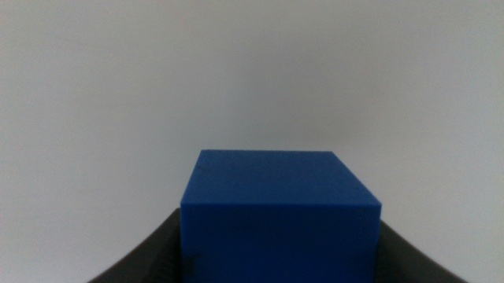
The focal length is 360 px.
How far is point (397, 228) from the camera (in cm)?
21.6
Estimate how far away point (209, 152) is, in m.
0.160
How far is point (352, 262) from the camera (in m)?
0.104
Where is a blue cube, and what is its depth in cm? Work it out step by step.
Location: (279, 216)
Endpoints: (180, 216), (379, 216)
Size in pixels = 379 - 180 = 199 px
Physical size ~ 5.6 cm
Depth = focal length * physical size / size in pixels = 360 * 5.6 / 199 = 10.1 cm
